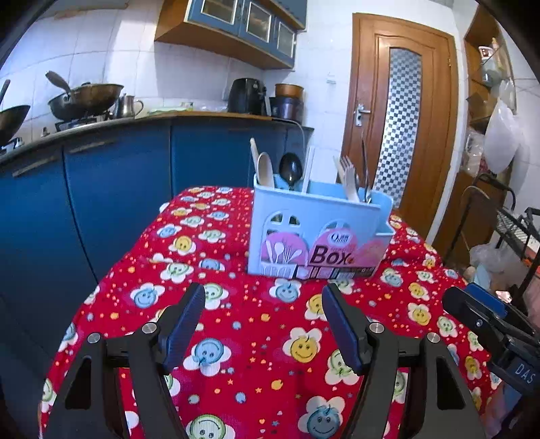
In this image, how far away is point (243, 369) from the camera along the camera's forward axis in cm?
14.4

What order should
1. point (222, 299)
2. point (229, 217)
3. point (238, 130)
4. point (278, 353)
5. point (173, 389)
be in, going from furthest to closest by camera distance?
point (238, 130)
point (229, 217)
point (222, 299)
point (278, 353)
point (173, 389)

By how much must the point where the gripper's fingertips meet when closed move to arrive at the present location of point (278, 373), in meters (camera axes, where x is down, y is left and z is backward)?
(0.082, -0.011, -0.013)

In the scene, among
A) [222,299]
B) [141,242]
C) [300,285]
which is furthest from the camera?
[141,242]

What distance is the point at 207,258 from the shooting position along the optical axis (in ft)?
0.931

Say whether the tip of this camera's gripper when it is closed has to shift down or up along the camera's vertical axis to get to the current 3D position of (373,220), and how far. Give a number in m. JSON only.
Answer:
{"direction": "up", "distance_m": 0.048}

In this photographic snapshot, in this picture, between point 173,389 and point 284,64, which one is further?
point 284,64

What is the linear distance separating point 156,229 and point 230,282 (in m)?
0.170

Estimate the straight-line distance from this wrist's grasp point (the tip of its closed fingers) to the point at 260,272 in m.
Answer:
0.124

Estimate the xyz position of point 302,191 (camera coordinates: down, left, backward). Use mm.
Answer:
(-50, -46, -254)

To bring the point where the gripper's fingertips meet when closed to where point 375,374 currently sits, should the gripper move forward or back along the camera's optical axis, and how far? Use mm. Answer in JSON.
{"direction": "back", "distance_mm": 82}

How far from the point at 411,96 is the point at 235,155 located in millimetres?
1331

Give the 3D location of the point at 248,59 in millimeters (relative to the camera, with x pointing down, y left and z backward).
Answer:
(-1319, 131, -1198)

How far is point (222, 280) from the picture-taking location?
0.236 metres

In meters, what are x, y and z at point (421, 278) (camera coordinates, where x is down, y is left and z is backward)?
(0.072, -0.243, -0.253)

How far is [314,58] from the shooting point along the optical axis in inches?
48.13

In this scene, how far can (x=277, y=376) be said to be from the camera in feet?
0.461

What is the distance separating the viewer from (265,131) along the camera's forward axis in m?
1.054

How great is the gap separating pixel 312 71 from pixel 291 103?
40.8cm

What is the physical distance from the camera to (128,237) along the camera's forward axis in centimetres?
60.5

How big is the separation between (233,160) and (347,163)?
0.767 metres

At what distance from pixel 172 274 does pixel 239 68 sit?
5.515 feet

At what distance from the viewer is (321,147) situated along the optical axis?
1535 millimetres

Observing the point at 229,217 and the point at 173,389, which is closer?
the point at 173,389

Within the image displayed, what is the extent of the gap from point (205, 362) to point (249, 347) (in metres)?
0.042

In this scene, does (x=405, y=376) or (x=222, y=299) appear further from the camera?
(x=222, y=299)

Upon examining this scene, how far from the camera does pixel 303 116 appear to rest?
4.940 feet
